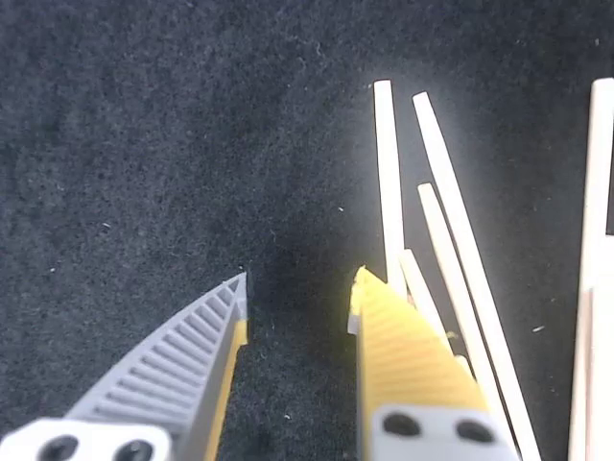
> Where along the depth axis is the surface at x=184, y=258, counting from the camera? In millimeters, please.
133 millimeters.
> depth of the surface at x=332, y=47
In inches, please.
4.9 inches.
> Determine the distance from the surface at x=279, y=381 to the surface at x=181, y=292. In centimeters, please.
4.2 centimeters.
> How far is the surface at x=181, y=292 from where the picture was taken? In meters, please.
0.134 meters.
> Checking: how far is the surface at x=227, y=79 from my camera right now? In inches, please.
4.9 inches.
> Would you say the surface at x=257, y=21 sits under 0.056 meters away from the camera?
No.
